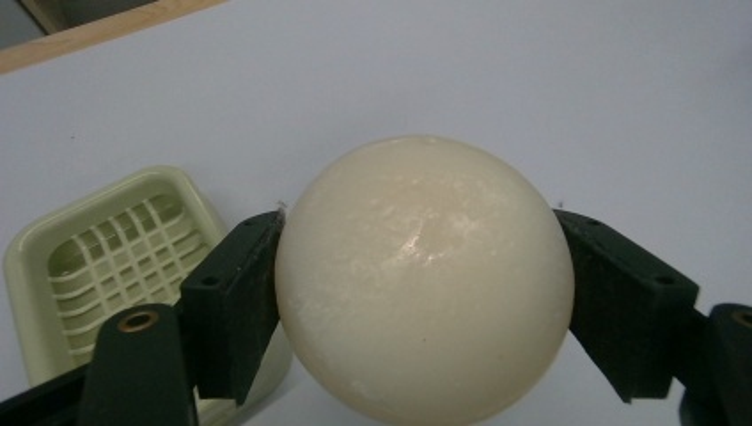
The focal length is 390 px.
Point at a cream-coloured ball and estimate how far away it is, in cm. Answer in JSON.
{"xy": [426, 279], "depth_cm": 7.1}
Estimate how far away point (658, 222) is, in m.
0.215
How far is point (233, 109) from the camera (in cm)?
25.9
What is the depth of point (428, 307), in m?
0.069
